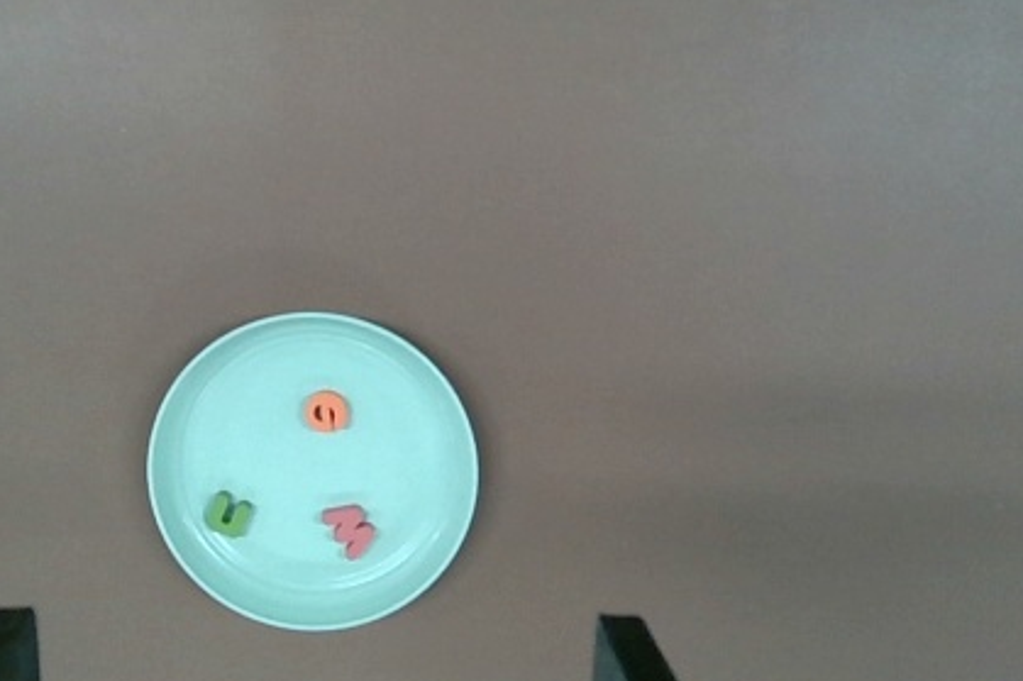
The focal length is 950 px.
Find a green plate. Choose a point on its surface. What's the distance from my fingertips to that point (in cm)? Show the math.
Where the fingertips would meet: at (324, 635), depth ≈ 16.4 cm
Green plate: at (262, 411), depth ≈ 58.1 cm
Forward = object depth - fingertip depth = 58.1 - 16.4 = 41.7 cm
Right of the fingertips ≈ -6.6 cm
Down from the fingertips ≈ 1.4 cm
Distance = √(forward² + right² + down²) = √(41.7² + (-6.6)² + 1.4²) = 42.2 cm
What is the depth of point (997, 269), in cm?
55.8
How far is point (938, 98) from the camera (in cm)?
54.6
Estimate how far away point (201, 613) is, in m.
0.607
